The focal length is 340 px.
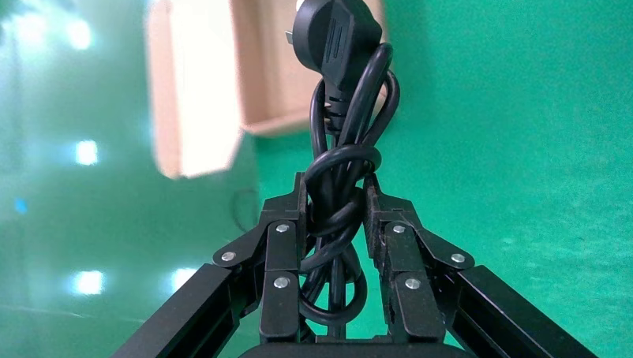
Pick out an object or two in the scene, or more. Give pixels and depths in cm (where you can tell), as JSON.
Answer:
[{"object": "box", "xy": [269, 77], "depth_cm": 45.4}, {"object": "power cord", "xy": [339, 147]}]

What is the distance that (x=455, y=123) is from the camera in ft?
1.207

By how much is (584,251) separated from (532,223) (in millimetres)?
50

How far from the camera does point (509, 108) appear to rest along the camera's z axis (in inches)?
13.65

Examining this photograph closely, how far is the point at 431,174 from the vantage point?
1.243 ft

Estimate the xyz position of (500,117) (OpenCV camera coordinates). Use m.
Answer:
(0.188, -0.063, 0.350)

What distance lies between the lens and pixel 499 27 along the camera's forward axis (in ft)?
1.148

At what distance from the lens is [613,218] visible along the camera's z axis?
12.39 inches

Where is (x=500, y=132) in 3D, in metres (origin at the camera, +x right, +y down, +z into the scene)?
(0.189, -0.047, 0.350)

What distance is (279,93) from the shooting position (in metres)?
0.450

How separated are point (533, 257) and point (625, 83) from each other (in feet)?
0.589

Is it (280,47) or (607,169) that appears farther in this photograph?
(280,47)

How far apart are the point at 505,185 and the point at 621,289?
136 mm

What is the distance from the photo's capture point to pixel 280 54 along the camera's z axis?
44.9 centimetres

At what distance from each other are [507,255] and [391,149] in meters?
0.165

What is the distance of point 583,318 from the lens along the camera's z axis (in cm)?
32.9
